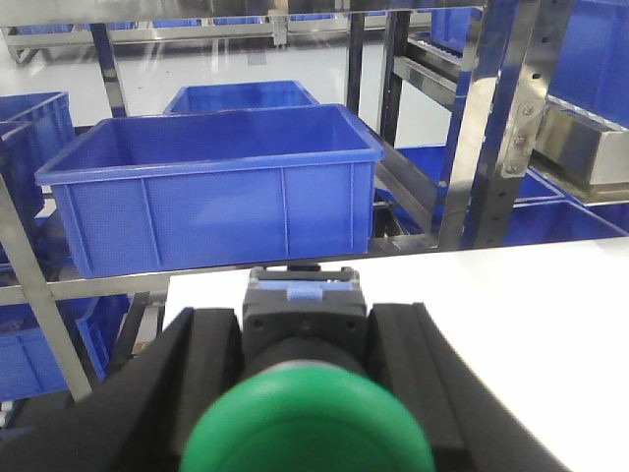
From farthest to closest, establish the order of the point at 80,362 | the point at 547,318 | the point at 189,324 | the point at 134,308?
the point at 134,308
the point at 80,362
the point at 547,318
the point at 189,324

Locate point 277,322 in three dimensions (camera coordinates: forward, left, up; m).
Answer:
(0.111, 0.006, -0.024)

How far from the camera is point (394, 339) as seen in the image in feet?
0.33

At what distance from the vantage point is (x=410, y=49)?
1.25 metres

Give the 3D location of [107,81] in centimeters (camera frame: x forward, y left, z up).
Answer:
(125.7, 50.2, 34.6)

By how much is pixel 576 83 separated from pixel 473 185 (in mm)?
216

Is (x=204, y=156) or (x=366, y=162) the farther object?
(x=204, y=156)

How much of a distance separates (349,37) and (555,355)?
978 mm

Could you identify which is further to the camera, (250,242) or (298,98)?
(298,98)

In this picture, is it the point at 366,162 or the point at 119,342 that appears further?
the point at 119,342

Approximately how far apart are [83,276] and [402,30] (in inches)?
37.31

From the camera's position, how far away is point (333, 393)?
74 millimetres

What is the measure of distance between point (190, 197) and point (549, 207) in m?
1.01

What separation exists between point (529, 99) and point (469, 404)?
69.4 centimetres

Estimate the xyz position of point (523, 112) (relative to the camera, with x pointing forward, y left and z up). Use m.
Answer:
(0.693, -0.313, 0.146)

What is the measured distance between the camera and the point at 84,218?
26.62 inches

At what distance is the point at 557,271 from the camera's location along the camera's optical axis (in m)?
0.64

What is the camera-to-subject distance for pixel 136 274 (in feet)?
2.38

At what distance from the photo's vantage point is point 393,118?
1368 millimetres

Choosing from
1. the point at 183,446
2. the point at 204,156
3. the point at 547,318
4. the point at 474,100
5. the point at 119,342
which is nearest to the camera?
the point at 183,446

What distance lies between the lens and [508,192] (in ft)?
2.54

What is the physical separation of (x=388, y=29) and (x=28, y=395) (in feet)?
3.86

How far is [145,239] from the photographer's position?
2.297 ft
